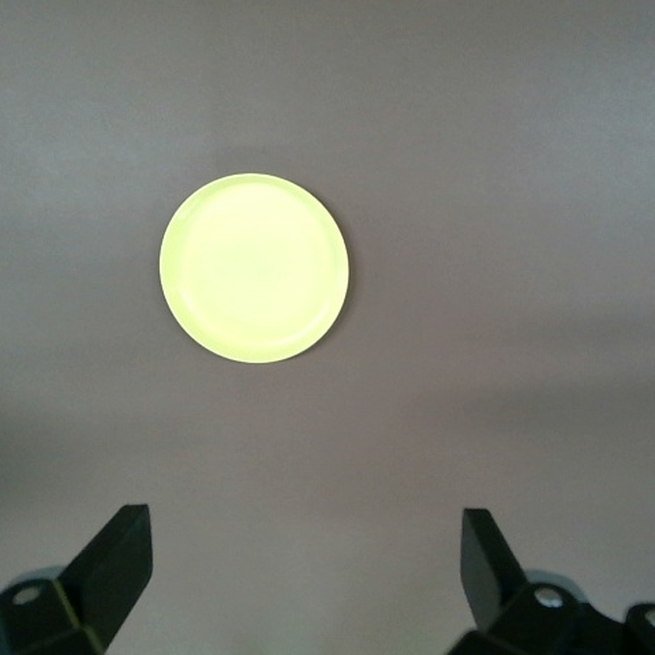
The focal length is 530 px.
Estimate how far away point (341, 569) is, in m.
0.59
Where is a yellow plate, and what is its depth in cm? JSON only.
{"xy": [254, 269], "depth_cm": 52.5}
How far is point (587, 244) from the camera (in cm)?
51.8
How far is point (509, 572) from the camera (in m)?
0.12
